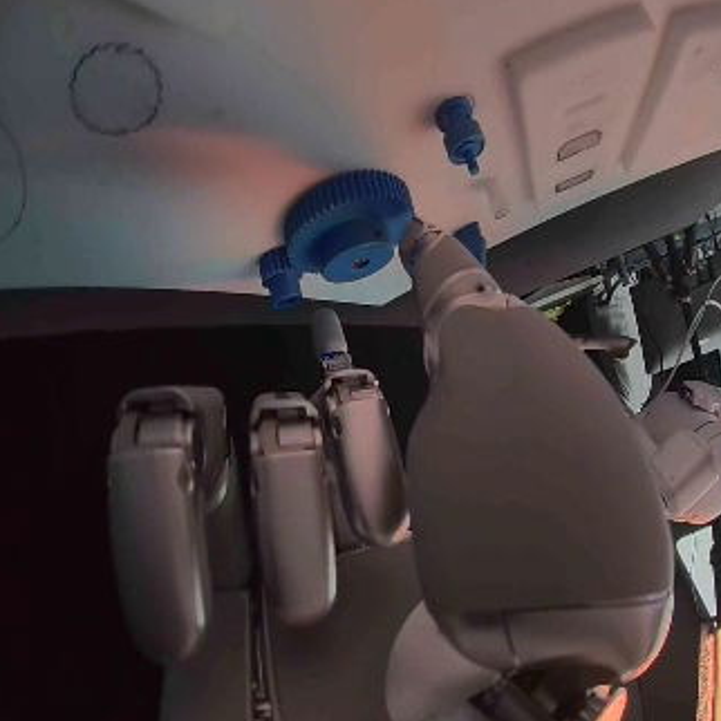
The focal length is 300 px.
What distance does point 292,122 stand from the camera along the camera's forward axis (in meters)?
0.079

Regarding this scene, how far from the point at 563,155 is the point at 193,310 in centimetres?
21.9

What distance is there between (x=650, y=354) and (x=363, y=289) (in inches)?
55.21

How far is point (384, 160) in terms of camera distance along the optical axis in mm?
107

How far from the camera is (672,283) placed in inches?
18.04

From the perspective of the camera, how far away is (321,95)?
73 mm

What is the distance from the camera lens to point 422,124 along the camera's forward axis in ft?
0.304

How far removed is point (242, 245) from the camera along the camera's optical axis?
5.11 inches

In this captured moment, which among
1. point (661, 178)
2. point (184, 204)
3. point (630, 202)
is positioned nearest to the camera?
point (184, 204)

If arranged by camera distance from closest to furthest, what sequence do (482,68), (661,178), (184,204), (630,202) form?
(482,68)
(184,204)
(661,178)
(630,202)

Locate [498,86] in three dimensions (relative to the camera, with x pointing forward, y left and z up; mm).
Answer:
(78, -43, 75)

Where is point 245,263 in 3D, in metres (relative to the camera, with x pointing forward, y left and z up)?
(0.144, 0.058, 0.038)

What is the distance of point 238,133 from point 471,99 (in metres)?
0.075

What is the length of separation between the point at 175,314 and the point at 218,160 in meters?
0.122

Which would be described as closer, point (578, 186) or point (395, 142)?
point (395, 142)

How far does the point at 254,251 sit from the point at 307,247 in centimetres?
3.1

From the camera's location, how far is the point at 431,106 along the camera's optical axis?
8.5cm

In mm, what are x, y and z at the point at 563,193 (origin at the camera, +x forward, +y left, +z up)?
(147, -121, 84)

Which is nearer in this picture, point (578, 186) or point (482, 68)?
point (482, 68)

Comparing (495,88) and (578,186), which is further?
(578,186)

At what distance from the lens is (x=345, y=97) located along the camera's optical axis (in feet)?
0.250

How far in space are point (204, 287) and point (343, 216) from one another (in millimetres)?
84

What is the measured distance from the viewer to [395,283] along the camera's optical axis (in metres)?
0.255
